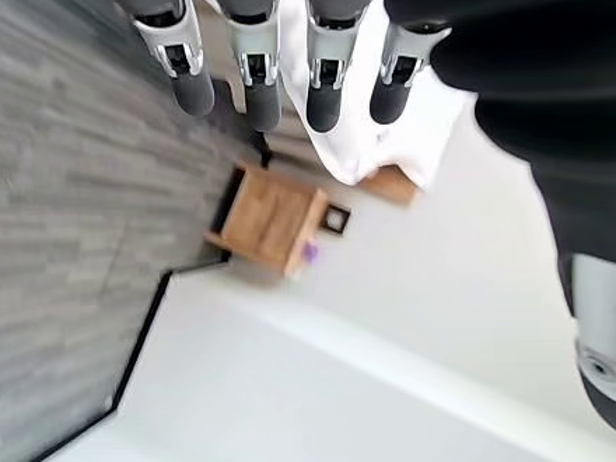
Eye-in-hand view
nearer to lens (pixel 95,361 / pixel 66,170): Pixel 66,170
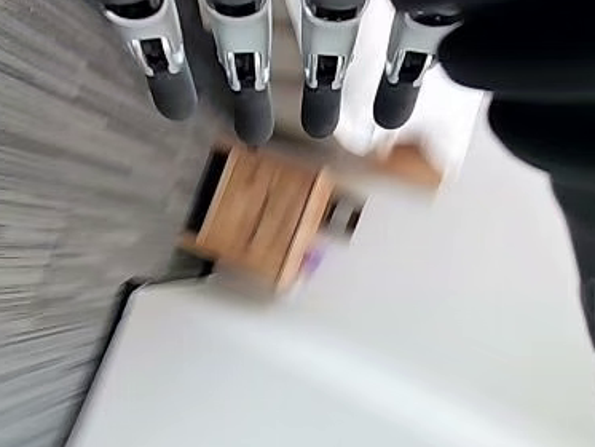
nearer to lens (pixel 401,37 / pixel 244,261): Pixel 401,37
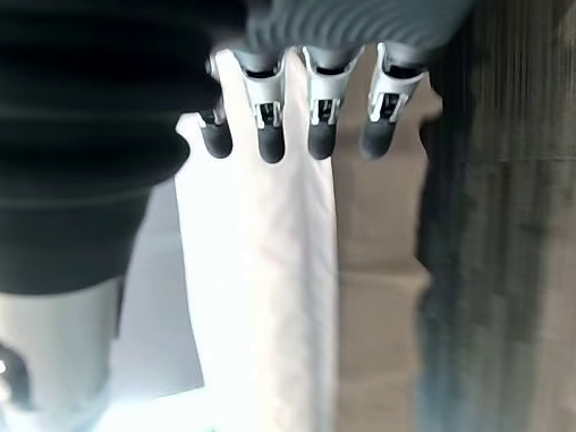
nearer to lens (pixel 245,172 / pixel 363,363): Pixel 245,172
